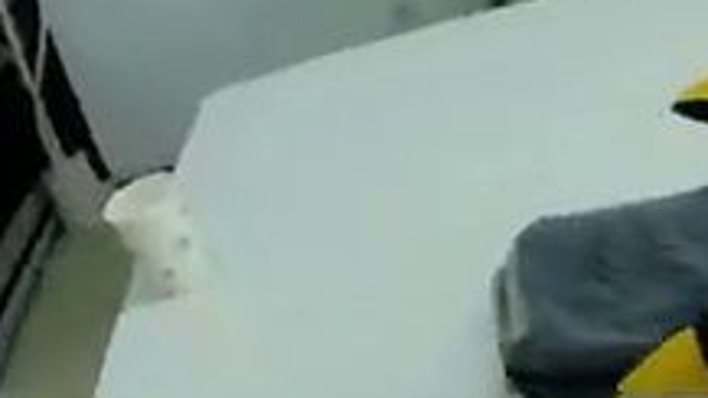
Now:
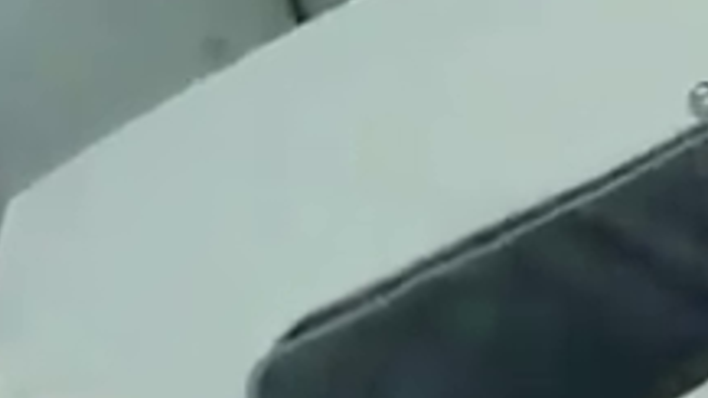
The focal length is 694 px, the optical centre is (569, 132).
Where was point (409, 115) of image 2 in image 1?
[655, 91]
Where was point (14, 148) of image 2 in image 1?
[186, 62]
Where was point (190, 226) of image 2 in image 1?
[427, 144]
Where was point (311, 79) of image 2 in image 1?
[554, 45]
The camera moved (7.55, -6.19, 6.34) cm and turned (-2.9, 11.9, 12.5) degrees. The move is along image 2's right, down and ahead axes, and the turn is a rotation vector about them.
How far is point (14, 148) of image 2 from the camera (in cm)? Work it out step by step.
Same point in image 1: (186, 62)
Lens distortion: too large to triangulate
Depth by eye ≈ 193.3 cm
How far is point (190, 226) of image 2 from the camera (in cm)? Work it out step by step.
Same point in image 1: (427, 144)
Lens distortion: too large to triangulate
Depth by eye ≈ 55.9 cm
